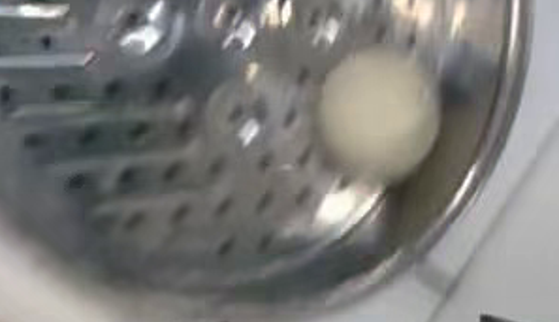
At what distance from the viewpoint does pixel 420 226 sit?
1.102 ft

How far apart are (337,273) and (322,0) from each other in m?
0.151

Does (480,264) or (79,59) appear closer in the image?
(79,59)

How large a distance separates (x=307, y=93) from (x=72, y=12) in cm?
12.7

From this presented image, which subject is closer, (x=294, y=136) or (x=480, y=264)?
(x=294, y=136)

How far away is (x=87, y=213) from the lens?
31.4cm

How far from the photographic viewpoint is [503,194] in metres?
0.619

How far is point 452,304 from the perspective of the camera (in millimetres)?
597

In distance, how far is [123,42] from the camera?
317mm

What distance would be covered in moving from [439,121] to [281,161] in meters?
0.094

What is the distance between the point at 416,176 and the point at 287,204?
7.8 cm

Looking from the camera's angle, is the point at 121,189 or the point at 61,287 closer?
the point at 61,287

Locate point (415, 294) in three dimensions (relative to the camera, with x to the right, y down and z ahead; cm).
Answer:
(13.1, 12.9, 58.4)

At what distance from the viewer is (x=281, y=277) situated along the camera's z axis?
34.5 centimetres

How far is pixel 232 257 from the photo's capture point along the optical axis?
0.345 metres

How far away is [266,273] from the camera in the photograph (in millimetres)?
346

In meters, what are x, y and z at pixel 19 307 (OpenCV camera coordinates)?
(-0.113, 0.064, 0.277)

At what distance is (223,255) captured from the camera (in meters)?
0.343

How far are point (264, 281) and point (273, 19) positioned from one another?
14.2 cm

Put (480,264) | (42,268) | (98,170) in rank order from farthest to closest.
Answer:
(480,264) → (98,170) → (42,268)

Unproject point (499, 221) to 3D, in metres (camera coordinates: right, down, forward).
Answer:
(0.228, 0.062, 0.621)

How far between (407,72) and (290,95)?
66 millimetres

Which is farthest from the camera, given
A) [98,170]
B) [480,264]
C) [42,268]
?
[480,264]
